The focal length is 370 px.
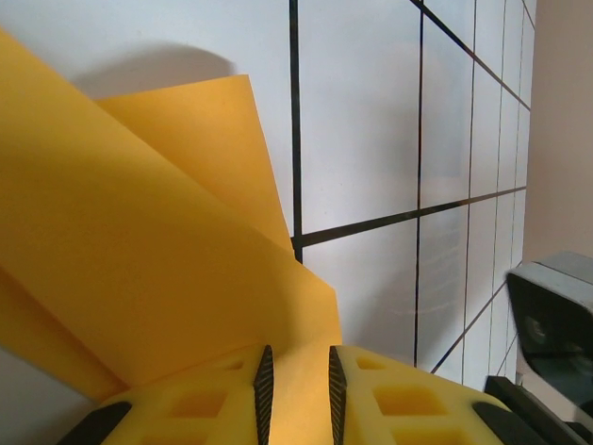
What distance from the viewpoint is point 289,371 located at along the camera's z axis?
103 mm

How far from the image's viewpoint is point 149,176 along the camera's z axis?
0.068 metres

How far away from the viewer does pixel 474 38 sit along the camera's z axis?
0.256 meters

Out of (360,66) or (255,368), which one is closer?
(255,368)

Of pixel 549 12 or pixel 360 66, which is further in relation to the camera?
pixel 549 12

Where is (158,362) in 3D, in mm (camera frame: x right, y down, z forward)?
(-27, 27, 72)

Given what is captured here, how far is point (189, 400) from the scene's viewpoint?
0.229ft

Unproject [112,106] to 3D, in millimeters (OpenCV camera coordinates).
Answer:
(-33, -21, 66)

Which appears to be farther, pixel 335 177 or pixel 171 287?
pixel 335 177

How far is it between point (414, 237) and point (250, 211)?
0.394 ft

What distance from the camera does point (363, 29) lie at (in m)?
0.137

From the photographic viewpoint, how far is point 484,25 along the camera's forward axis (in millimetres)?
275

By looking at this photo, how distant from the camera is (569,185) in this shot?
52.0 centimetres

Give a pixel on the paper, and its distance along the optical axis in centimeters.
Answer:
[137,241], 6.8 centimeters

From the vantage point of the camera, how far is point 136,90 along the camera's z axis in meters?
0.071

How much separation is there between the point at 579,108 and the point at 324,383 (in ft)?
1.905

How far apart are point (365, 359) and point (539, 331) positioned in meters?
0.087

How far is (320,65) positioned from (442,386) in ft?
0.314
